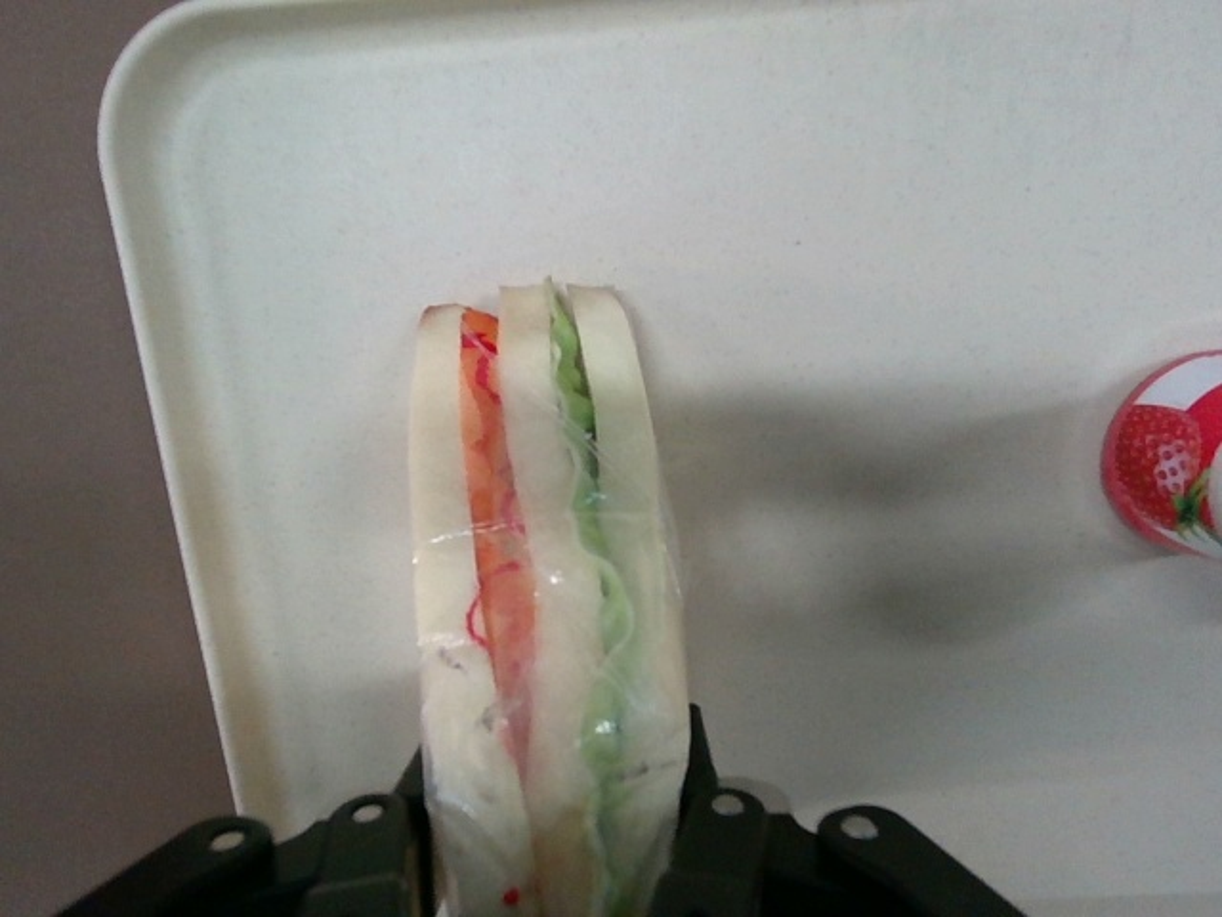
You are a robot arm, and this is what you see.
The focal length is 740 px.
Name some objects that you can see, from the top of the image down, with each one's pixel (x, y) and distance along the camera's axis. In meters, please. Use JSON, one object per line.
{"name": "white tray", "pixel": [894, 274], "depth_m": 0.171}
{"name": "strawberry print container", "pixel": [1161, 455], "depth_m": 0.166}

